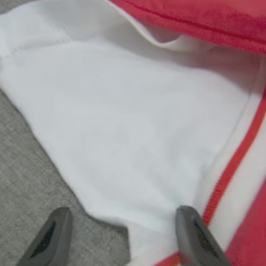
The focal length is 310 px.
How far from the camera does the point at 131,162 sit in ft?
0.35

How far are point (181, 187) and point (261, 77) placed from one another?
63 millimetres

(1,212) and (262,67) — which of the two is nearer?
(1,212)

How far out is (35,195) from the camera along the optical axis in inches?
3.60

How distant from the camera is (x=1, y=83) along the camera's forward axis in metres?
0.12

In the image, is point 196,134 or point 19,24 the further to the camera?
point 19,24

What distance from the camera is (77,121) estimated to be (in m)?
0.12

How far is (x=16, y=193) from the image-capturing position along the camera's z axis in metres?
0.09

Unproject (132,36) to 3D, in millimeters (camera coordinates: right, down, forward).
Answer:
(-1, -42, 145)

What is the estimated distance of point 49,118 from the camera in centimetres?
11.4

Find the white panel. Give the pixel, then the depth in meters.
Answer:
(119,126), 0.115 meters

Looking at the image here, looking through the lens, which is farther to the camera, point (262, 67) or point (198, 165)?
point (262, 67)

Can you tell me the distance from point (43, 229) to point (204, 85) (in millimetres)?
86

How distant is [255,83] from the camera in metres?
0.13

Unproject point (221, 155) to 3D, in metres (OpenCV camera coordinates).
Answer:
(0.030, 0.008, 0.107)

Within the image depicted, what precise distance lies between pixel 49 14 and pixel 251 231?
0.391 ft

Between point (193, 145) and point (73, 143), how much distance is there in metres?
0.04

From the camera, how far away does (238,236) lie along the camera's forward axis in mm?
89
